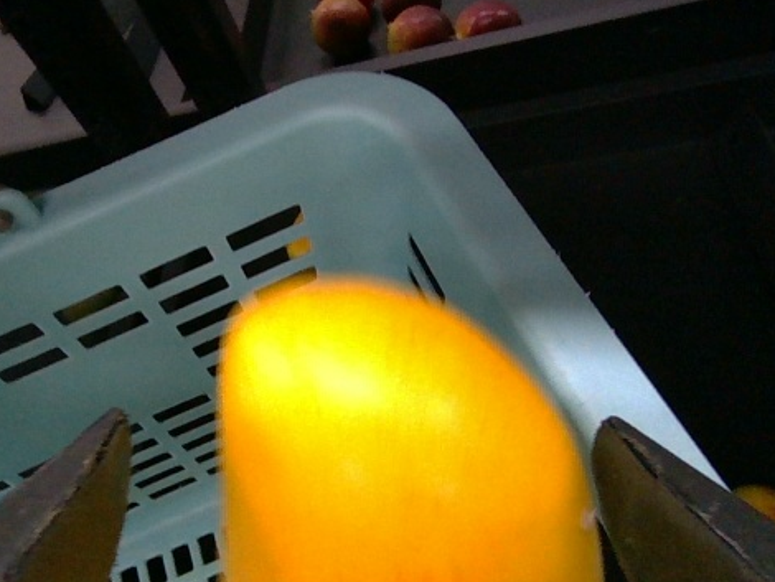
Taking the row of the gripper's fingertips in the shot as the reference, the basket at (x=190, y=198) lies above it.
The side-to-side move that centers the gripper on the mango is 0.5 cm to the right.
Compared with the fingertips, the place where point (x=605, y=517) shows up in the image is lower.
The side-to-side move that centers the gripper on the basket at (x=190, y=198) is 4.3 cm to the left.
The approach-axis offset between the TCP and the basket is 10.4 cm.
